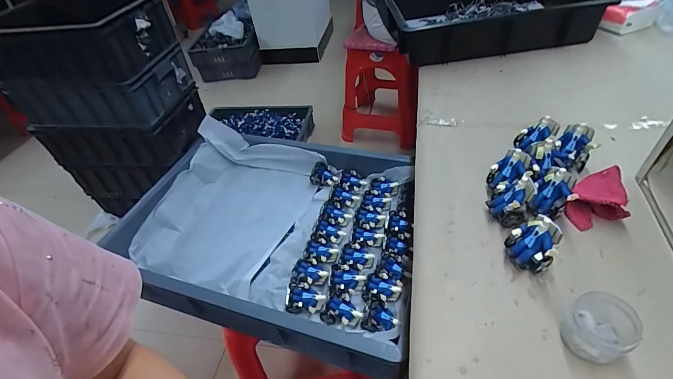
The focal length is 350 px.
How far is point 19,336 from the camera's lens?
18.7 centimetres

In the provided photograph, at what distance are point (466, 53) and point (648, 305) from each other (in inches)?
24.66

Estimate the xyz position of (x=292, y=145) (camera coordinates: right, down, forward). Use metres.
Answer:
(-0.106, -0.105, 0.835)

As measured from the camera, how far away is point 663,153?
1.457 ft

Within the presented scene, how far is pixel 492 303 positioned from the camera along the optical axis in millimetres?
384

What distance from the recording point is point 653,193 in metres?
0.47

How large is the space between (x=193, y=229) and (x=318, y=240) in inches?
12.40

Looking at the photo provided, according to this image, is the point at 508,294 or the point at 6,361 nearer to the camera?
the point at 6,361

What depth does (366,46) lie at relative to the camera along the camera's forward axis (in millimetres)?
1622

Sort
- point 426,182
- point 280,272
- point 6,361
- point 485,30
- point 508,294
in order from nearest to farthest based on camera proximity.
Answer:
point 6,361
point 508,294
point 426,182
point 280,272
point 485,30

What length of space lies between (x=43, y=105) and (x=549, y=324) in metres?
1.74

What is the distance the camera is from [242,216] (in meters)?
0.79

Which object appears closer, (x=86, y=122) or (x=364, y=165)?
(x=364, y=165)

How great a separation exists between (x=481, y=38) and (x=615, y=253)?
554 millimetres

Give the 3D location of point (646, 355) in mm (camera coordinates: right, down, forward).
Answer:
(291, 156, 329)

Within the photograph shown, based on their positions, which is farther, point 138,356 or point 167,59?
point 167,59

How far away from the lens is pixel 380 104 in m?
2.33

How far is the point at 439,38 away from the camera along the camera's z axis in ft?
2.57

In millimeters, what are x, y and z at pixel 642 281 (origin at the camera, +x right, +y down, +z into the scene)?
(332, 100, 380)

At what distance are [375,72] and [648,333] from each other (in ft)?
5.91

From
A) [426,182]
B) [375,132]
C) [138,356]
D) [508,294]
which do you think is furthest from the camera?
[375,132]

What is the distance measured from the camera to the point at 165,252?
2.474ft

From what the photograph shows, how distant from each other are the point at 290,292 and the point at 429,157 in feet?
1.07
